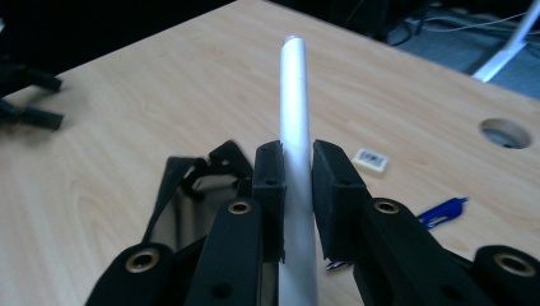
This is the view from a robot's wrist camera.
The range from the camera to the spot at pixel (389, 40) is 161.3 centimetres.
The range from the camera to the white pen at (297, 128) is 11.1 centimetres.
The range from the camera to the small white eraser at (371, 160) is 28.4 centimetres.
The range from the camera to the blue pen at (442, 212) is 24.4 centimetres.
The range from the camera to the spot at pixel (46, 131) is 36.2 centimetres.
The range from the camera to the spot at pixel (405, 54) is 43.2 centimetres.
